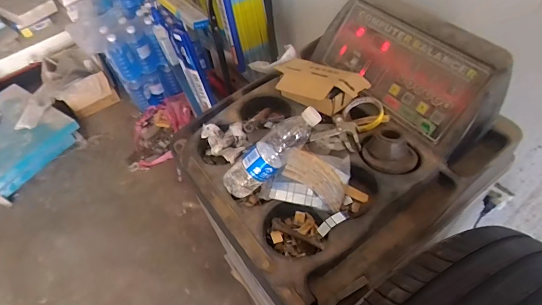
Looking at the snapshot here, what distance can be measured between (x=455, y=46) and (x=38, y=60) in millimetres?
2213

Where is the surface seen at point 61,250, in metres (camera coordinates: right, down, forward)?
(-0.922, 0.432, 1.533)

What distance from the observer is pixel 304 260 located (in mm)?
582

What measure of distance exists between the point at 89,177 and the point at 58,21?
1.06m

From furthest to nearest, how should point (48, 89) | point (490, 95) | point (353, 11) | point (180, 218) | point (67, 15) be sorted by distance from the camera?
point (67, 15)
point (48, 89)
point (180, 218)
point (353, 11)
point (490, 95)

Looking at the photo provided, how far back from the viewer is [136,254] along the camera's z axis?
1.49m

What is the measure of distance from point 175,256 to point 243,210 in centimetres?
92.9

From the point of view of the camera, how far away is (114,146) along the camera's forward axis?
5.992ft

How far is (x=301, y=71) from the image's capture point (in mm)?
746

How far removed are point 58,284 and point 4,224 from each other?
446 mm

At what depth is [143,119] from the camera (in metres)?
1.88

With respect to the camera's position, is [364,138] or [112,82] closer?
[364,138]

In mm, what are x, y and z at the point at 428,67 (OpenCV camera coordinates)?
(299, -161, 663)

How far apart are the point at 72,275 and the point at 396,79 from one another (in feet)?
4.83

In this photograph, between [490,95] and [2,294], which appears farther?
[2,294]

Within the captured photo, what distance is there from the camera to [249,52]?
1.27 m

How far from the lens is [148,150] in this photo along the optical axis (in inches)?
70.06

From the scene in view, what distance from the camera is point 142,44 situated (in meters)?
1.69

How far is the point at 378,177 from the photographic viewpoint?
24.69 inches

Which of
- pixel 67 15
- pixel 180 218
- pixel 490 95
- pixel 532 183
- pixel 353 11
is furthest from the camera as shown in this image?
pixel 67 15

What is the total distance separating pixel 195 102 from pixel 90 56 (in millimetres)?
846

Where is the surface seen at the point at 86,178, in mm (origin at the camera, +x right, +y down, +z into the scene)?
(-923, 131, 1744)

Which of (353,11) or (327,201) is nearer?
(327,201)
